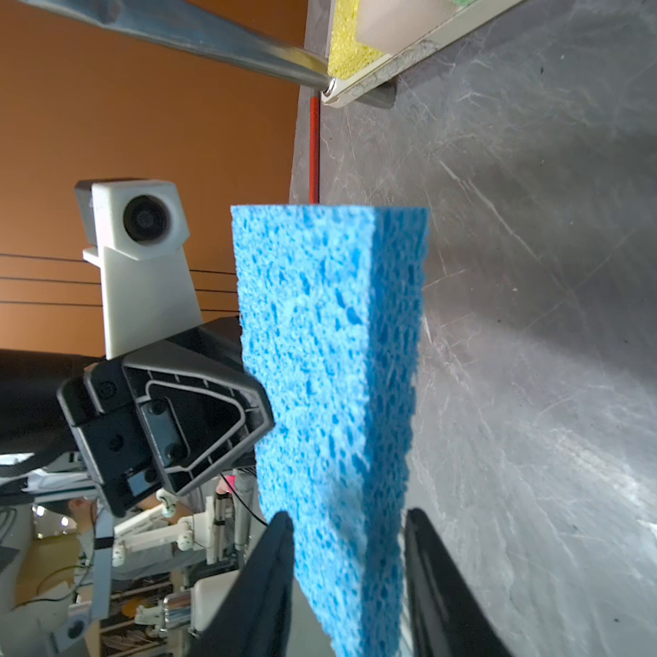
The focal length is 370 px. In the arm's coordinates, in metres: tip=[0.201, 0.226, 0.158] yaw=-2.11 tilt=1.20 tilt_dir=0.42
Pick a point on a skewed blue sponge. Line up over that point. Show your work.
Skewed blue sponge: at (329, 265)
Going straight down, the gripper lands at: (379, 525)
Offset right in the image ≈ 0.000 m
Offset up in the image ≈ 0.064 m
Image right, in the arm's axes = (cos(yaw), sin(yaw)) = (cos(-2.11), sin(-2.11)) = (-0.513, -0.858)
Image up, in the arm's axes = (-sin(yaw), cos(yaw)) = (0.858, -0.513)
Move = offset right × image right + offset up × image up = 0.000 × (-0.513, -0.858) + 0.064 × (0.858, -0.513) = (0.055, -0.033) m
Target = tip + move = (0.201, 0.226) + (0.055, -0.033) = (0.256, 0.193) m
Length of the move = √(0.055² + (-0.033)²) = 0.064 m
Lined up already (within 0.02 m)? 0.064 ≥ 0.02, so no
